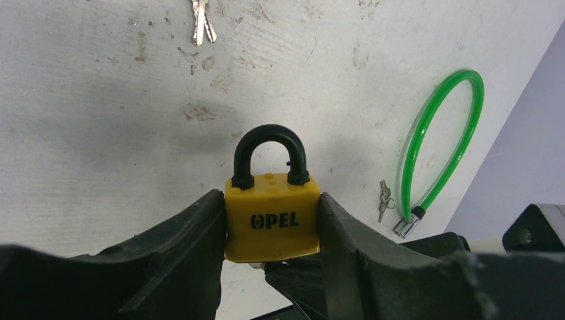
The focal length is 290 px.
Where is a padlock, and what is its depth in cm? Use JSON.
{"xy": [271, 199], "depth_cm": 12.7}
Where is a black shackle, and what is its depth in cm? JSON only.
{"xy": [267, 133], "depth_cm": 12.6}
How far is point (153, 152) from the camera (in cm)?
18.2
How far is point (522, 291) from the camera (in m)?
0.030
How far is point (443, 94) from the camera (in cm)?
35.0
